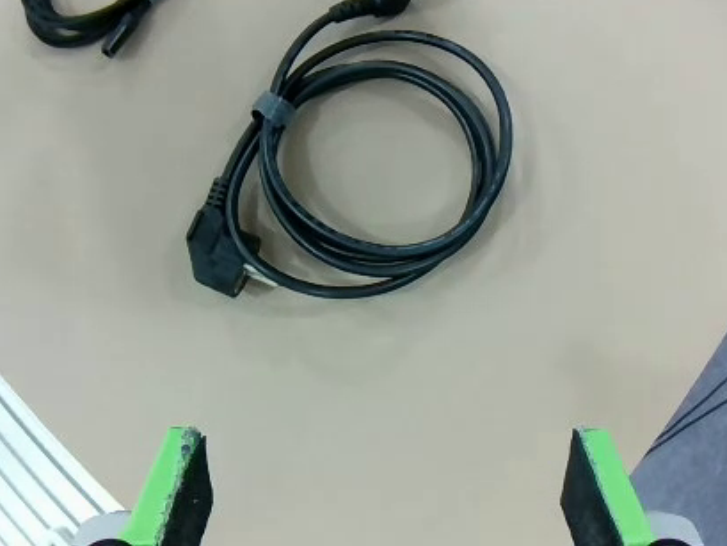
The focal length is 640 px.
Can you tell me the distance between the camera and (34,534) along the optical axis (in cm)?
53.1

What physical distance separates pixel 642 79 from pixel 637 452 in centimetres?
21.2

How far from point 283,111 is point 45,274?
19.6cm

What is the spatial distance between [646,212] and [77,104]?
373 mm

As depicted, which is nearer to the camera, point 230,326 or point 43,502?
point 230,326

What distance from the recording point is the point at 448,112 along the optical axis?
356mm

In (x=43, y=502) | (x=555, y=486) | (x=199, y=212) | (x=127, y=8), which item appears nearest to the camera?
(x=555, y=486)

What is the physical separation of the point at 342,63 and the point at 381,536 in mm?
275

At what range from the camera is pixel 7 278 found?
1.310 feet

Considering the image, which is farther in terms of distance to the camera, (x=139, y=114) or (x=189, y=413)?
(x=139, y=114)

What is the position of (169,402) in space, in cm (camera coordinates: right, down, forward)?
(-11.6, 7.7, 36.5)

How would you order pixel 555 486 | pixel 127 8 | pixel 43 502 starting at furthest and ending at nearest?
pixel 43 502
pixel 127 8
pixel 555 486

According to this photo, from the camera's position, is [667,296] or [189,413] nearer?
[667,296]

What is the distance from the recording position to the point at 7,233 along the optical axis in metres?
0.40

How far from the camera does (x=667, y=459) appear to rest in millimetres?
1125

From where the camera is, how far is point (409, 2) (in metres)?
0.37

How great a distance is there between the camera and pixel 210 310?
1.207 ft

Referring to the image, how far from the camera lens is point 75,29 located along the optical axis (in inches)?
15.64

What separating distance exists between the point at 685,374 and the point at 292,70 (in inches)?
11.35

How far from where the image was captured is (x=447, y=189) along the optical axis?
13.83 inches

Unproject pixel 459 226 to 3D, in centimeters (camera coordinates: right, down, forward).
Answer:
(4.9, -2.4, 32.6)

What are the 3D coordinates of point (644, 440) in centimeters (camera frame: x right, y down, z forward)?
(15.1, 9.0, 31.5)

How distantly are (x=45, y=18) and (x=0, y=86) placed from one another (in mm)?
68
